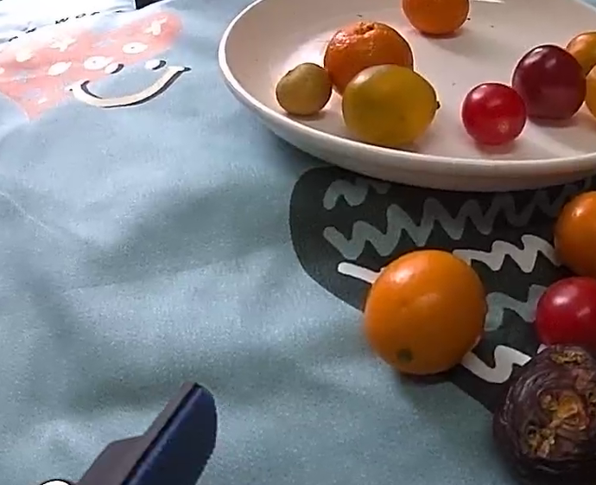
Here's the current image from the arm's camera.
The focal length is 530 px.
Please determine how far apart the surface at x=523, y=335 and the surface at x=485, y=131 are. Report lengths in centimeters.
Roughly 10 cm
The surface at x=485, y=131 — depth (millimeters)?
Roughly 223 mm
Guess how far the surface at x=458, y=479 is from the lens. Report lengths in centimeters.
Roughly 14 cm
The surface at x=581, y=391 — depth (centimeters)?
Roughly 13 cm
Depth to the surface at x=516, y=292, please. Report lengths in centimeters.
Roughly 18 cm
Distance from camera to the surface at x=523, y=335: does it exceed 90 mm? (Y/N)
Y
